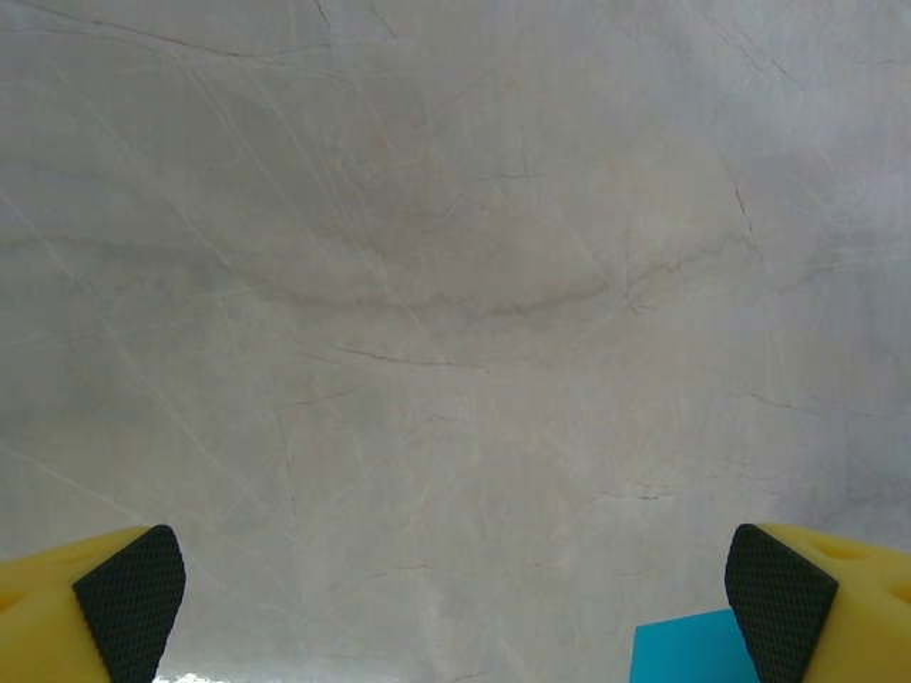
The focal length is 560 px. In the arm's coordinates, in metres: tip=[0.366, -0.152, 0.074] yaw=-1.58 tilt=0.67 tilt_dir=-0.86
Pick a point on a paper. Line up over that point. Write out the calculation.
Paper: pixel (688, 649)
Where the gripper would land: (337, 478)
Error right in the image ≈ 0.131 m
Error up in the image ≈ -0.083 m
Image right, in the arm's axes = (cos(yaw), sin(yaw)) = (cos(-1.58), sin(-1.58)) = (-0.009, -1.000)
Image up, in the arm's axes = (-sin(yaw), cos(yaw)) = (1.000, -0.009)
Move = error right × image right + error up × image up = 0.131 × (-0.009, -1.000) + (-0.083) × (1.000, -0.009) = (-0.084, -0.130) m
New position = tip + move = (0.366, -0.152) + (-0.084, -0.130) = (0.282, -0.282) m
Distance to move = √((-0.084)² + (-0.130)²) = 0.155 m
Lined up before moving (within 0.02 m)? 0.155 ≥ 0.02, so no
